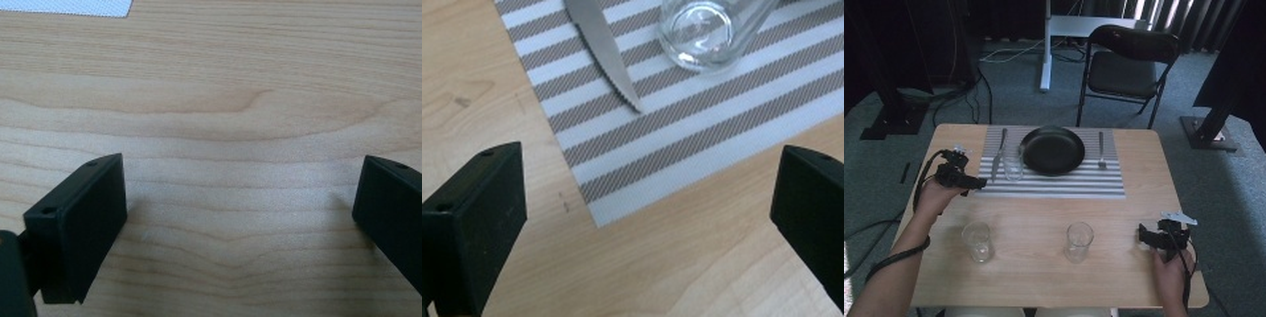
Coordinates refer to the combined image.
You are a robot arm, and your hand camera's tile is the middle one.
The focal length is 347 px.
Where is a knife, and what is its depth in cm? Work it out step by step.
Position in the image: (599, 39)
Opposite edges: (585, 45), (612, 33)
Size in the image = sqrt((612 - 585)^2 + (45 - 33)^2) = 30 px
Physical size: about 2.0 cm
Distance from the camera = focal length * physical size / size in the image = 347 * 2.0 / 30 = 23.1 cm
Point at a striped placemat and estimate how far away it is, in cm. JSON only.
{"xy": [758, 99], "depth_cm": 21.5}
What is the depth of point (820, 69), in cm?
22.2
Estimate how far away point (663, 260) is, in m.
0.186
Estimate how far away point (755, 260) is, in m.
0.188
